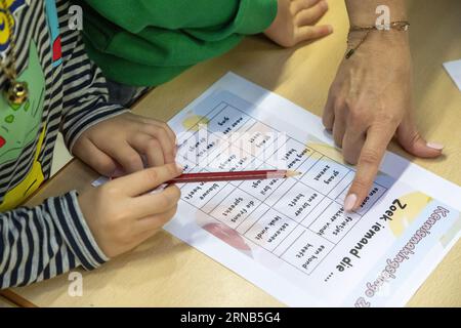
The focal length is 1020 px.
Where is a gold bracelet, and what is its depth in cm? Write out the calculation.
Pixel: (377, 28)
Opposite edges: (345, 54), (406, 21)
Size in the image = √((406 - 345)² + (54 - 21)²) = 69 px
Actual size ≈ 7.4 cm
Distance = focal length · actual size / size in the image = 1020 · 7.4 / 69 = 109.4 cm
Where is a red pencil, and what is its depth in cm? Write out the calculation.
Pixel: (233, 176)
Opposite edges: (166, 182), (300, 173)
Size in the image = √((300 - 166)² + (182 - 173)²) = 134 px
Actual size ≈ 13.2 cm
Distance = focal length · actual size / size in the image = 1020 · 13.2 / 134 = 100.5 cm
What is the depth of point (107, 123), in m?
1.050
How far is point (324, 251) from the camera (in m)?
0.962
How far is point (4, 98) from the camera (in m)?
0.931
